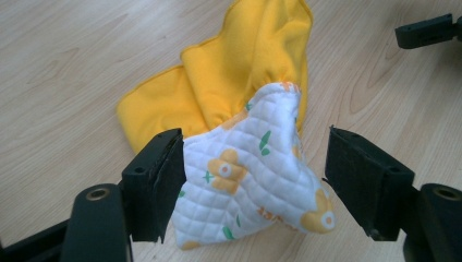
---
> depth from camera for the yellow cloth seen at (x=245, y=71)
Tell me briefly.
6.7 inches from the camera.
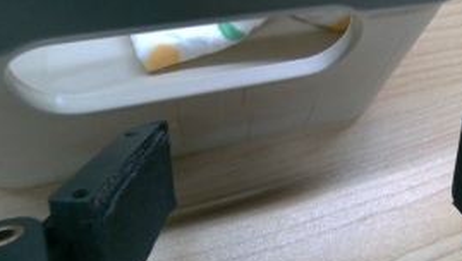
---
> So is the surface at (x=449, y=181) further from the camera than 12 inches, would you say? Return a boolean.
False
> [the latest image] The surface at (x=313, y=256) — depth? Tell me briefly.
It's roughly 5.2 inches from the lens.
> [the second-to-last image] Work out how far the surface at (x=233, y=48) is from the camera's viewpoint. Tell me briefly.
6.8 inches or so.
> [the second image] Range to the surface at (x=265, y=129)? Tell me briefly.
The camera is 5.8 inches from the surface at (x=265, y=129).
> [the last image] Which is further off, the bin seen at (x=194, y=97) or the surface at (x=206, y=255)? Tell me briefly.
The surface at (x=206, y=255), I'd say.
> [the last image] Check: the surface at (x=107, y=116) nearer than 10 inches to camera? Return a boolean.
True
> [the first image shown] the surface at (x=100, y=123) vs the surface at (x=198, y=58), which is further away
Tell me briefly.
That's the surface at (x=100, y=123).
